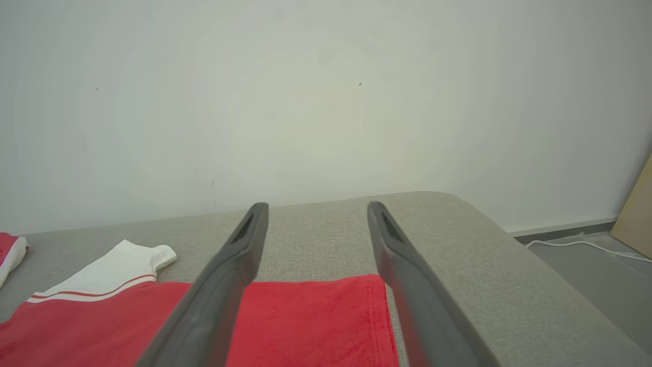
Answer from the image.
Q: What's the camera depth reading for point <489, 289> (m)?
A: approx. 0.273 m
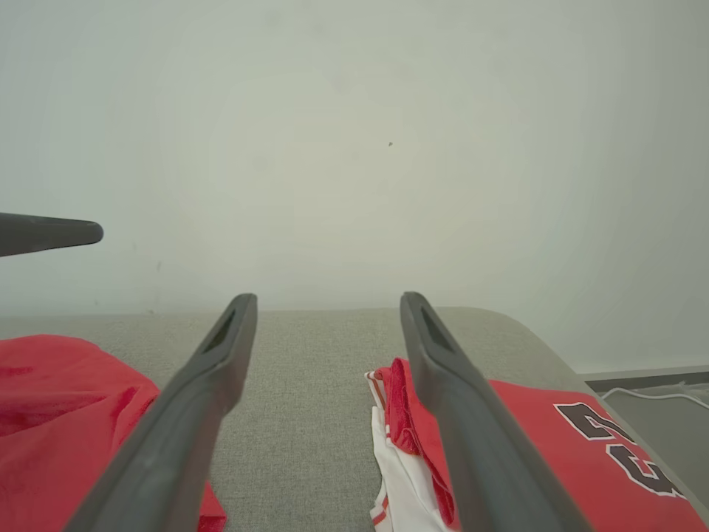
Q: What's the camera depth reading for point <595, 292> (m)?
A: approx. 0.707 m
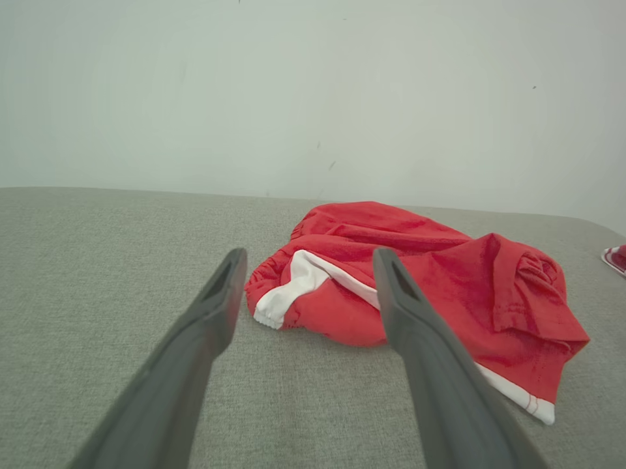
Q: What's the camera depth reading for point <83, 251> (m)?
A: approx. 0.274 m
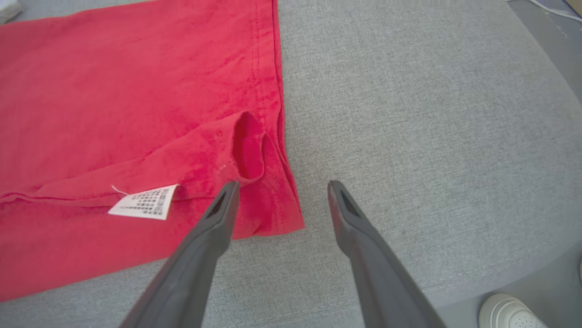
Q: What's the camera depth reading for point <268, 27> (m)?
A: approx. 0.181 m
